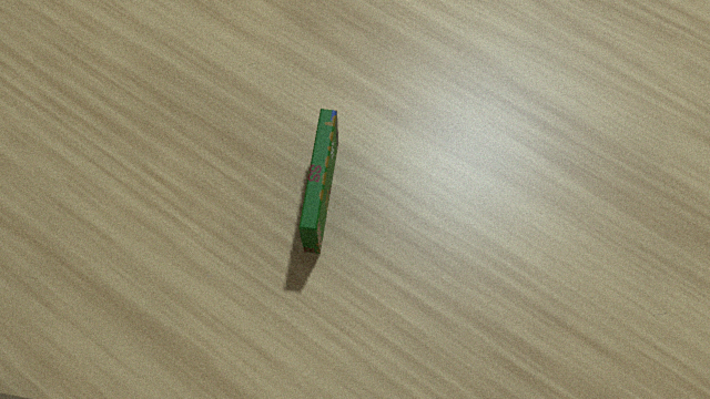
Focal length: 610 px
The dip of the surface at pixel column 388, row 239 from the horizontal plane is 0°.
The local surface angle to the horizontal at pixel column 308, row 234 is 89°.
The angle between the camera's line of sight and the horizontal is 67°.
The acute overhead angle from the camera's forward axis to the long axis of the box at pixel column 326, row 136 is 7°.
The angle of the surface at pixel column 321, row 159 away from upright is 88°.
